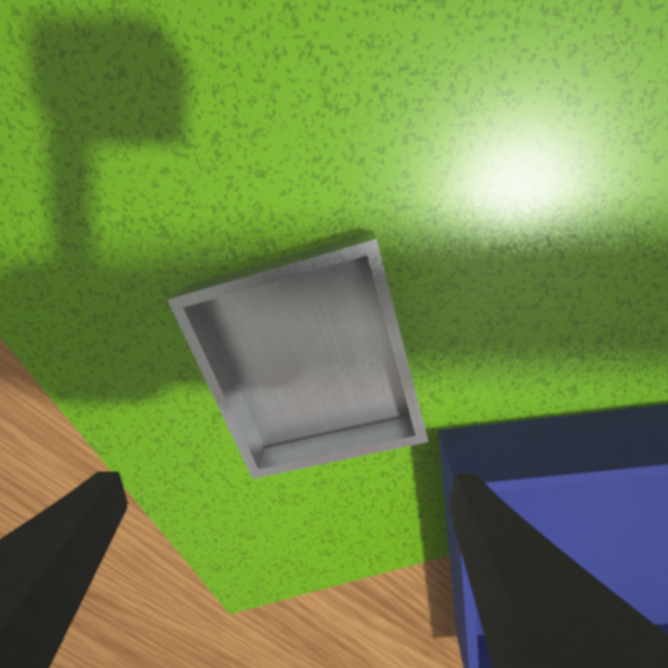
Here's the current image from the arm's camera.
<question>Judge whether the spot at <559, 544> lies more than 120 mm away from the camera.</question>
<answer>yes</answer>
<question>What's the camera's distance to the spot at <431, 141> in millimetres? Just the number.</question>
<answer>152</answer>
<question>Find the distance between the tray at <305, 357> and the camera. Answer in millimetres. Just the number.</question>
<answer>185</answer>
